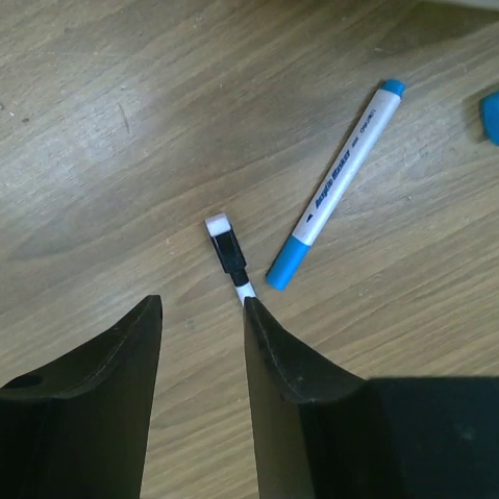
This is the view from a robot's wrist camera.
Determine the length of the blue-capped white marker. (Unit: mm) -> 123
What's the blue-capped white marker's width? (Unit: mm) -> 13
How far back from the lens is the slim black-and-white pen? (Unit: mm) -> 219
Checking: how far is the blue-capped white marker located at (337, 188) from the slim black-and-white pen located at (226, 248)? (Unit: mm) -> 66
